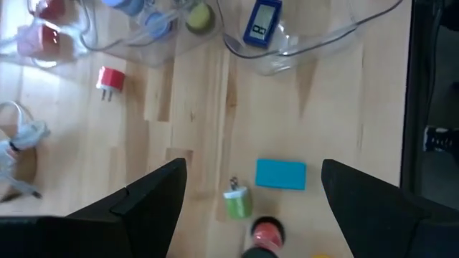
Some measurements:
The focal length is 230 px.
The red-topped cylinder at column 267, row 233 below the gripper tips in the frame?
yes

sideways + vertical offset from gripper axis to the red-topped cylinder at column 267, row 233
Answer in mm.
35 millimeters to the right; 165 millimeters down

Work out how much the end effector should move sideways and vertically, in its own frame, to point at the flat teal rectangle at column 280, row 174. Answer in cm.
5 centimeters to the right; 10 centimeters down

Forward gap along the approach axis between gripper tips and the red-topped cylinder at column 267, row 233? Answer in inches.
5 inches

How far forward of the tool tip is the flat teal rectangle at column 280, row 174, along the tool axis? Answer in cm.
17 centimeters

